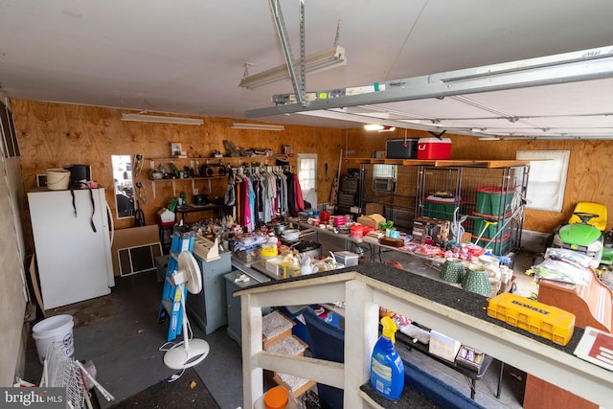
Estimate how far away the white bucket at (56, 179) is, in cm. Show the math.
Edge pixels: (46, 179), (70, 179)
Physical size ≈ 31.5 cm
Apparent size = 70 - 46 = 24 px
Focal length ≈ 290 px
Depth = focal length × physical size / apparent size = 290 × 31.5 / 24 = 380.6 cm
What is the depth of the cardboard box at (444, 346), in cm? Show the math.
Edge pixels: (429, 339), (458, 352)
Physical size ≈ 21.8 cm
Apparent size = √((458 - 429)² + (352 - 339)²) = 32 px
Depth = focal length × physical size / apparent size = 290 × 21.8 / 32 = 197.6 cm
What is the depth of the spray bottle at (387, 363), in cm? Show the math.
Edge pixels: (389, 316), (386, 398)
Physical size ≈ 24.8 cm
Apparent size = √((389 - 386)² + (398 - 316)²) = 82 px
Depth = focal length × physical size / apparent size = 290 × 24.8 / 82 = 87.7 cm
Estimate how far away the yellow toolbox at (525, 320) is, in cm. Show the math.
Edge pixels: (490, 298), (573, 332)
Physical size ≈ 18.7 cm
Apparent size = √((573 - 490)² + (332 - 298)²) = 90 px
Depth = focal length × physical size / apparent size = 290 × 18.7 / 90 = 60.3 cm
